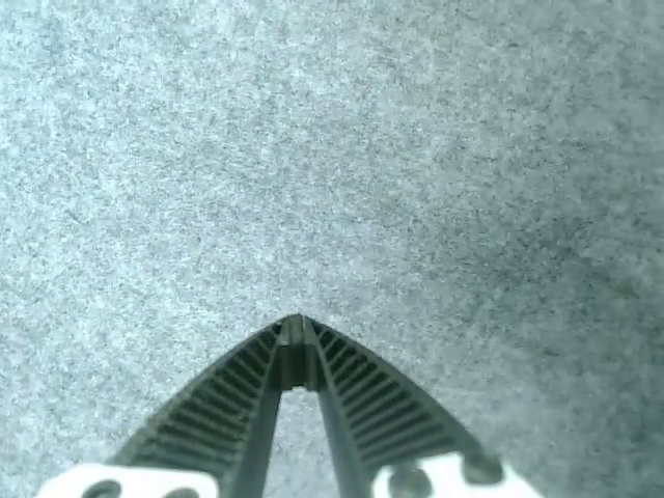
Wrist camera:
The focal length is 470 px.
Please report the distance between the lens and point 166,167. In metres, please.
0.258m
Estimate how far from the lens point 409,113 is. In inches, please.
9.7in
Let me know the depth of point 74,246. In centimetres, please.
26.3cm
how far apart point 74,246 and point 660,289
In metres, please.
0.309m
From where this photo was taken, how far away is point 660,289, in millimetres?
234mm
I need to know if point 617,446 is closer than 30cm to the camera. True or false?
true
